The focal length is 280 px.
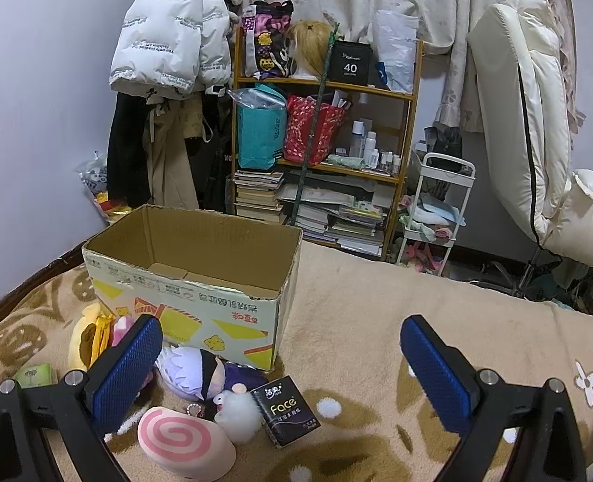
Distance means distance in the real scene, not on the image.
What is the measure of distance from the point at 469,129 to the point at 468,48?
0.358 metres

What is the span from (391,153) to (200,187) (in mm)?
840

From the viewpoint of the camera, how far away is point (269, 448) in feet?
0.716

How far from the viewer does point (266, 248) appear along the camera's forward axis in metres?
0.382

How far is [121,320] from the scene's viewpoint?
0.817 feet

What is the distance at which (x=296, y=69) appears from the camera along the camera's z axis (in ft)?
3.209

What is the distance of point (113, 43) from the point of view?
2.760 ft

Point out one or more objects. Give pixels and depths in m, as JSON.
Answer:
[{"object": "white trolley", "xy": [439, 210], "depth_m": 0.939}, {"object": "pink swirl-roll cushion", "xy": [185, 442], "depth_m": 0.169}, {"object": "white-haired doll", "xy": [196, 369], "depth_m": 0.234}, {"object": "yellow plush dog", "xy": [84, 341], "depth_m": 0.212}, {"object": "small white plush", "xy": [240, 410], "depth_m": 0.216}, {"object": "blanket", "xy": [375, 320], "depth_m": 0.383}]

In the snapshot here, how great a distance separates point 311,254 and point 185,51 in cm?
72.2

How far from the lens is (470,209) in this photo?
4.001ft

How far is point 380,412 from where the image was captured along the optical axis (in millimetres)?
258

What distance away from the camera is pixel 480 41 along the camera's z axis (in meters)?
0.653

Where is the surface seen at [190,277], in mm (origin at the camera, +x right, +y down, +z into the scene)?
(-164, 57, 417)

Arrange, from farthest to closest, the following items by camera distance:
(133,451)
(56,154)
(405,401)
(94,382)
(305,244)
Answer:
(56,154) → (305,244) → (405,401) → (133,451) → (94,382)

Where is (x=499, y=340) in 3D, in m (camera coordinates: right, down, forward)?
(0.327, 0.159, 0.347)

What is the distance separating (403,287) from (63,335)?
545 millimetres

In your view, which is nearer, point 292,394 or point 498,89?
point 292,394

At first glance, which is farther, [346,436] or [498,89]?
[498,89]
